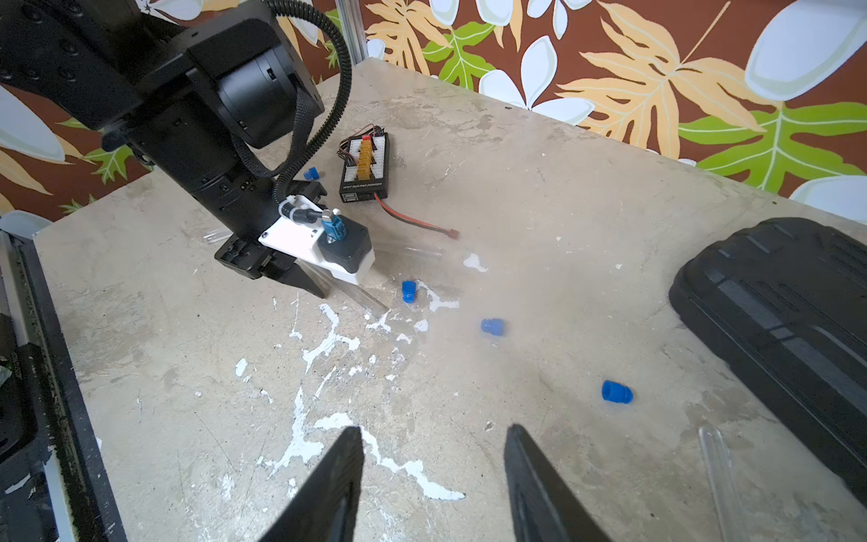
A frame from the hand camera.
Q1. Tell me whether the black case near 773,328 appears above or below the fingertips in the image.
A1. The black case near 773,328 appears above the fingertips in the image.

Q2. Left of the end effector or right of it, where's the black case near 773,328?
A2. Right, I think.

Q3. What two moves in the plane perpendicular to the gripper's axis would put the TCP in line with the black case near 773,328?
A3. The gripper should go 10.1 inches right and 2.0 inches down.

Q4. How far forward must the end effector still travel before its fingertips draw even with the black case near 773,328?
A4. 5.0 inches forward.

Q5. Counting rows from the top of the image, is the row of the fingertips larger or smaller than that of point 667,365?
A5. The row number is larger for the fingertips.

